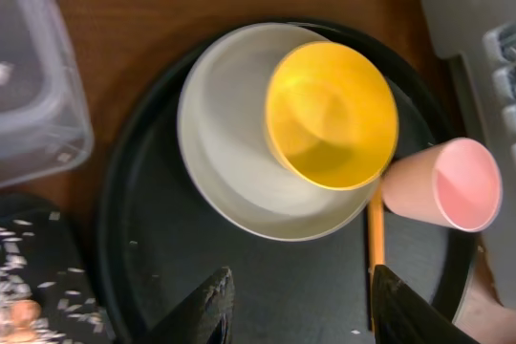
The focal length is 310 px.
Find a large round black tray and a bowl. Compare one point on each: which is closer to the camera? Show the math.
Large round black tray: pixel (167, 240), depth: about 23.9 cm
Bowl: pixel (331, 105), depth: about 30.0 cm
Comparison: 23.9 < 30.0
Closer: large round black tray
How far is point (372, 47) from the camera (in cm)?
32.0
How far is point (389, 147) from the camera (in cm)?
27.1
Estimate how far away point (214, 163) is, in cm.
25.4
